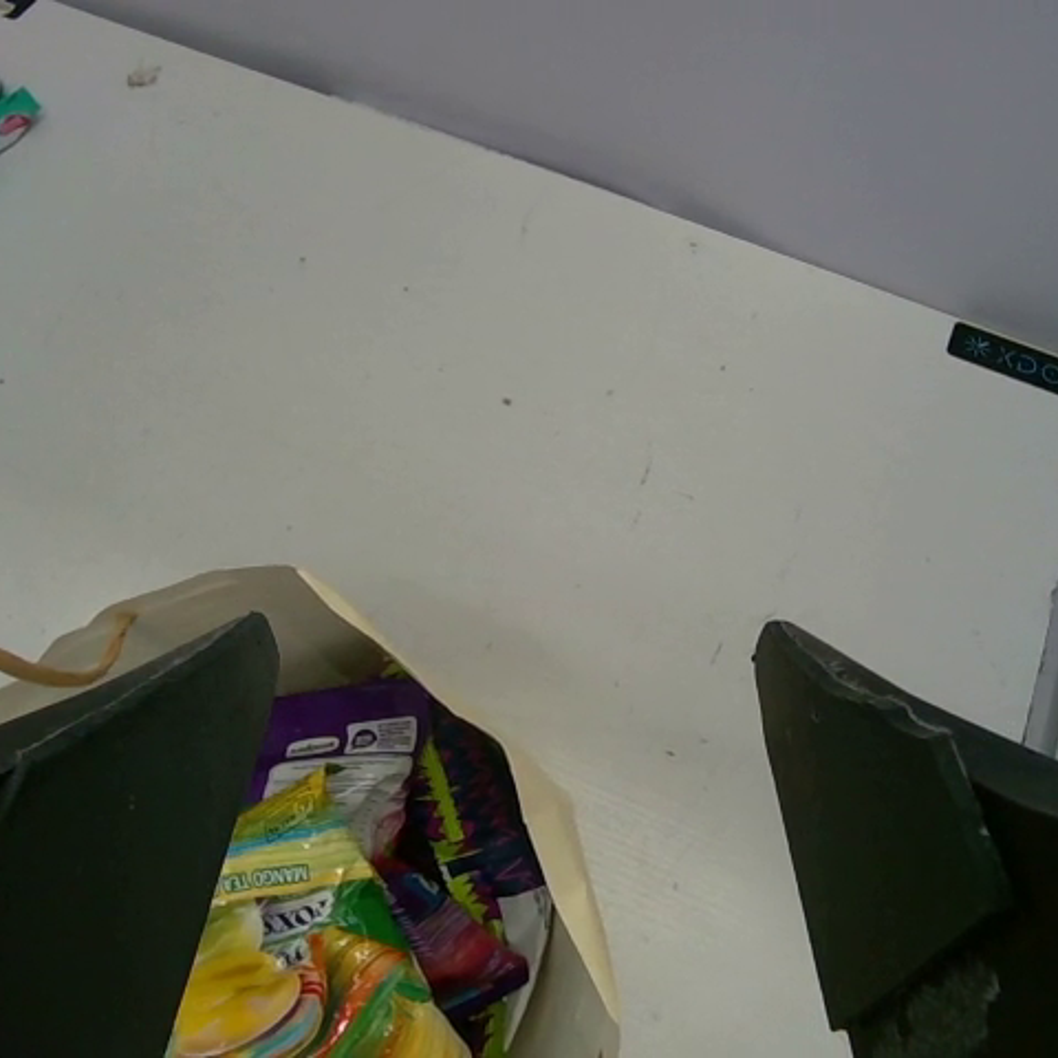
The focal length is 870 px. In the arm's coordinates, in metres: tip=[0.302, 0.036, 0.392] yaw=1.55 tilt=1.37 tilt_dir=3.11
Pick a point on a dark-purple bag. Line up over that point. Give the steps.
Dark-purple bag: pixel (437, 805)
Where the gripper would land: (522, 782)
Error right in the picture ≈ -0.037 m
Error up in the picture ≈ 0.014 m (as if seen from straight overhead; perspective puts the point's pixel below the landing spot)
Picture right, in the arm's axes = (cos(yaw), sin(yaw)) = (cos(1.55), sin(1.55)) = (0.021, 1.000)
Picture up, in the arm's axes = (-sin(yaw), cos(yaw)) = (-1.000, 0.021)
Move = error right * picture right + error up * picture up = -0.037 * (0.021, 1.000) + 0.014 * (-1.000, 0.021) = (-0.015, -0.037) m
Goal = tip + move = (0.302, 0.036) + (-0.015, -0.037) = (0.287, -0.001) m
Distance to move = sqrt((-0.015)^2 + (-0.037)^2) = 0.040 m
Already lined up (within 0.02 m)? 0.040 >= 0.02, so no
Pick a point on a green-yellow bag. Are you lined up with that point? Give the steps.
Green-yellow bag: pixel (298, 904)
Where the gripper would land: (522, 782)
Error right in the picture ≈ -0.077 m
Error up in the picture ≈ -0.029 m
Picture right, in the arm's axes = (cos(yaw), sin(yaw)) = (cos(1.55), sin(1.55)) = (0.021, 1.000)
Picture up, in the arm's axes = (-sin(yaw), cos(yaw)) = (-1.000, 0.021)
Move = error right * picture right + error up * picture up = -0.077 * (0.021, 1.000) + (-0.029) * (-1.000, 0.021) = (0.027, -0.078) m
Goal = tip + move = (0.302, 0.036) + (0.027, -0.078) = (0.329, -0.042) m
Distance to move = sqrt(0.027^2 + (-0.078)^2) = 0.083 m
Lined up (within 0.02 m)? 0.083 >= 0.02, so no
